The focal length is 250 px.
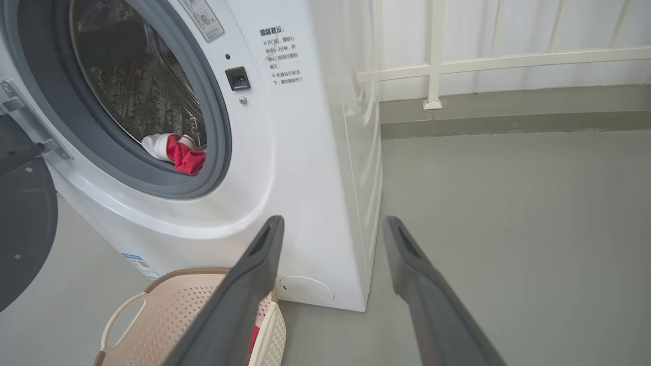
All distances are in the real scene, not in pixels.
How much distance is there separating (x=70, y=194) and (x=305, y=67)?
0.54 m

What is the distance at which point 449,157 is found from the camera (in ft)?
2.69

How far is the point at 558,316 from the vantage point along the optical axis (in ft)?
1.33

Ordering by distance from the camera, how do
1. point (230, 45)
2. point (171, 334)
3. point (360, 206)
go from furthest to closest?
point (171, 334)
point (360, 206)
point (230, 45)

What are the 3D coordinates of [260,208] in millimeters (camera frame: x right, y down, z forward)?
(-88, 33, 344)

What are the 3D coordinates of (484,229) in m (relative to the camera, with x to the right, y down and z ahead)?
(0.378, 0.103, 0.575)

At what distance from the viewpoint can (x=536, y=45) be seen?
0.82m

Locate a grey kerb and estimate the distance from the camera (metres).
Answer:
(508, 109), 0.868 metres

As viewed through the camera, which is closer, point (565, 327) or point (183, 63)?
point (183, 63)

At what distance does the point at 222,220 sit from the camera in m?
0.41

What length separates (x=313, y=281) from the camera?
1.392 ft

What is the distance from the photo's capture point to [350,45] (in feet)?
0.97

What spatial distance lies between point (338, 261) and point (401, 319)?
0.663 feet

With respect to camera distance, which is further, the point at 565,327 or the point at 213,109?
the point at 565,327

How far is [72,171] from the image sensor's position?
16.56 inches

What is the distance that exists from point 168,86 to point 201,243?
1.325 feet

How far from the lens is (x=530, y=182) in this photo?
0.67 meters

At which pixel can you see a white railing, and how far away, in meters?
(508, 60), 0.840 meters

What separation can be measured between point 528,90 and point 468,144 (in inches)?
15.82
